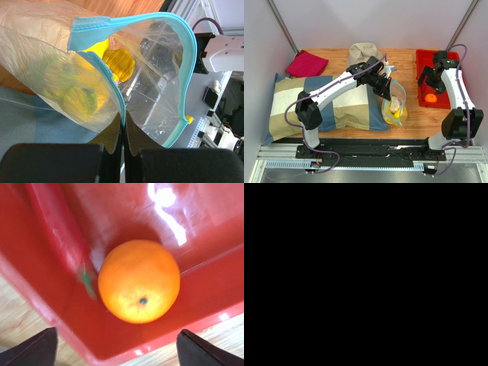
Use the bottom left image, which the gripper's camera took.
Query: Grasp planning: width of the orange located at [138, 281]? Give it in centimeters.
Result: It's about 7.2 centimeters across.
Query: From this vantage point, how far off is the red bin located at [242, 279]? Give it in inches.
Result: Depth: 8.4 inches.
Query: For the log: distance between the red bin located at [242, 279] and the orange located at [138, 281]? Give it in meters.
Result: Approximately 0.100 meters.
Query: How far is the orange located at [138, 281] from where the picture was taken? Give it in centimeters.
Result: Approximately 19.2 centimeters.
